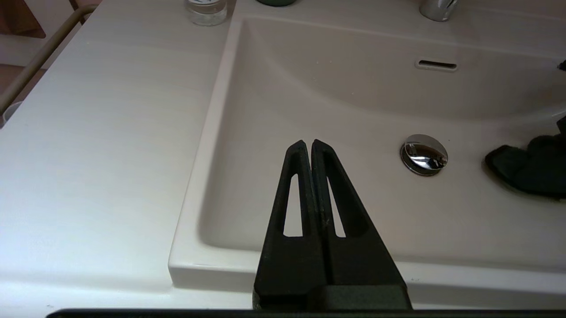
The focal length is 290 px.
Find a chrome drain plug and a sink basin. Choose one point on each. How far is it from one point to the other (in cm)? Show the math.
Chrome drain plug: at (423, 150), depth ≈ 43.8 cm
Sink basin: at (354, 87), depth ≈ 45.4 cm
Difference across the image ≈ 14.3 cm
Depth difference = 45.4 − 43.8 = 1.6 cm
Straight-line distance = √(difference across the image² + depth difference²) = √(14.3² + 1.6²) = 14.4 cm
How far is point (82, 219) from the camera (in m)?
0.291
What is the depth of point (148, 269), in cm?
27.1
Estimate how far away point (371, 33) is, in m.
0.398
